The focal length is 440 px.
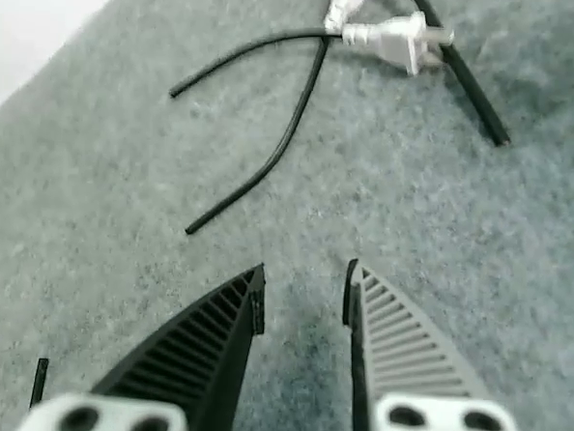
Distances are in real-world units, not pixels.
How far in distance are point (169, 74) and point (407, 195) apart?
0.188 meters

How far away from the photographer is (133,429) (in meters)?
0.070

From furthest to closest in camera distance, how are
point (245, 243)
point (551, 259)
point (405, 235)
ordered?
point (245, 243) → point (405, 235) → point (551, 259)

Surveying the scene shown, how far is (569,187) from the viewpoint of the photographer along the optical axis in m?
0.148

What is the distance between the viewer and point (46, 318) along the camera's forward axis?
25.3 cm

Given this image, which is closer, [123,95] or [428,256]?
[428,256]

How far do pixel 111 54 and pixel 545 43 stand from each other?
11.32 inches

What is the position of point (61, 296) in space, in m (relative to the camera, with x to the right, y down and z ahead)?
(-0.132, 0.047, 0.254)

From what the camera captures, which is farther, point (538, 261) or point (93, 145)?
point (93, 145)

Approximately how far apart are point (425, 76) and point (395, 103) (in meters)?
0.017

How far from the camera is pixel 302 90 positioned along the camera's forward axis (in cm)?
22.4

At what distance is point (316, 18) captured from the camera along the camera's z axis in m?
0.240

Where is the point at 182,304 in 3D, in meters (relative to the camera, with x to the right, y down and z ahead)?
(-0.050, 0.043, 0.209)

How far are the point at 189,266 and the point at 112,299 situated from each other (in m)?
0.052

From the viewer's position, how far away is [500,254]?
151mm

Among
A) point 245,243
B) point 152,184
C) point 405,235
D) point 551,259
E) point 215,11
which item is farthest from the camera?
point 215,11

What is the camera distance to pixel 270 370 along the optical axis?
0.172 meters

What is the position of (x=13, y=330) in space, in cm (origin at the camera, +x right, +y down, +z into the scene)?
(-16.6, 6.9, 26.4)

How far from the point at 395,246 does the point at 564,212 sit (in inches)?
2.22

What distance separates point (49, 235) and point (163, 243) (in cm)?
10.2

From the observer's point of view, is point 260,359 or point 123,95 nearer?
point 260,359

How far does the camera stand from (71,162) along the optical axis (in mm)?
302

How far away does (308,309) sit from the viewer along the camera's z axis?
17.4 cm
